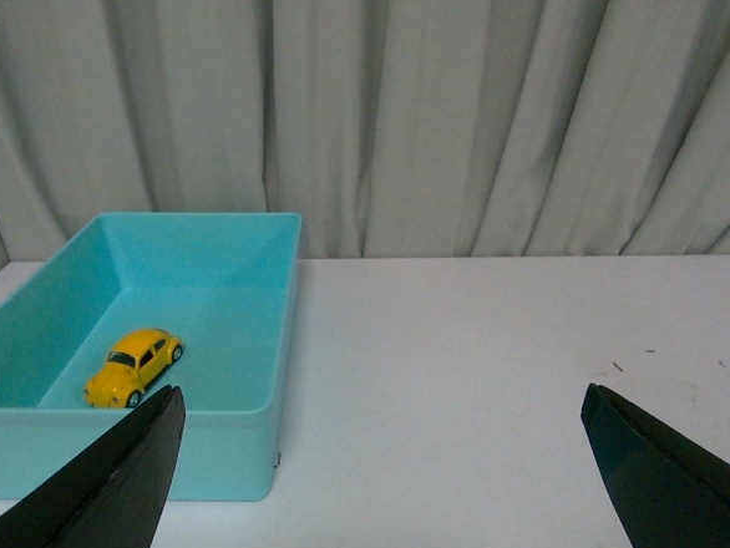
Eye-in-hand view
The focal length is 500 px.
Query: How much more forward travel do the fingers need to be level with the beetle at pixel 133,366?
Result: 253 mm
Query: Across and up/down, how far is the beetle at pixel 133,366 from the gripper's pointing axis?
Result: Left 176 mm, down 201 mm
